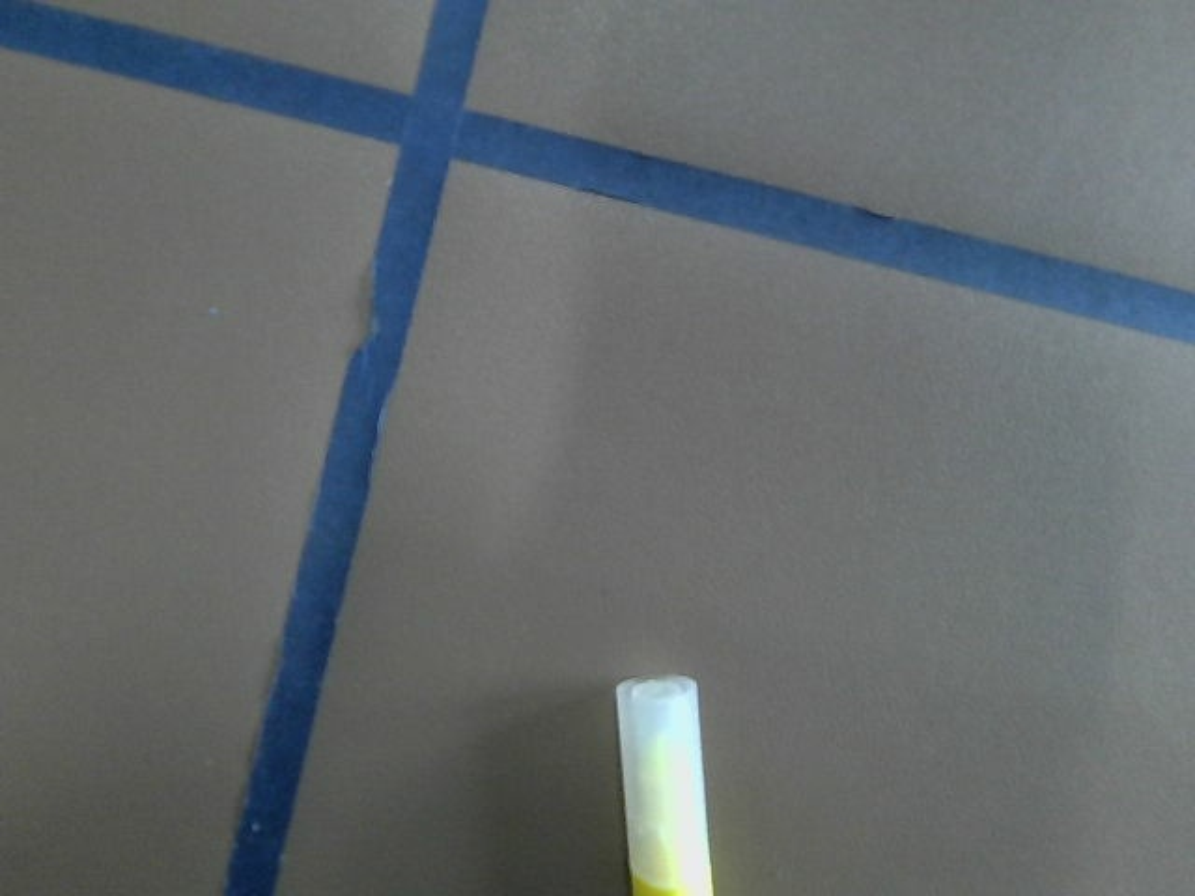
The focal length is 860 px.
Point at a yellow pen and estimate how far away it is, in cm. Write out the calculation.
Position in the image: (658, 708)
Endpoints: (625, 790), (703, 784)
Size in the image = sqrt((703 - 625)**2 + (790 - 784)**2) = 78 px
Physical size ~ 1.6 cm
Distance from the camera = focal length * physical size / size in the image = 860 * 1.6 / 78 = 17.6 cm
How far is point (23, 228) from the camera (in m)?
0.17
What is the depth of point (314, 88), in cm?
17.0
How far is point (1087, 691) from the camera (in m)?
0.18
